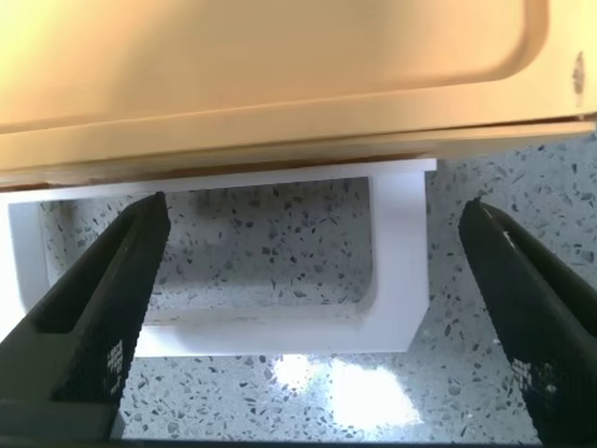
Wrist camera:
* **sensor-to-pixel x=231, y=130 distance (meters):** 0.081
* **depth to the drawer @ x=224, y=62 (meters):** 0.084
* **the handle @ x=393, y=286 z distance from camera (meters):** 0.116
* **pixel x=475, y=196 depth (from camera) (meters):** 0.153
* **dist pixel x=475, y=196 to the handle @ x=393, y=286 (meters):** 0.061
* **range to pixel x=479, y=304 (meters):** 0.156
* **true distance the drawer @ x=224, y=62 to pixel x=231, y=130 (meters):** 0.015
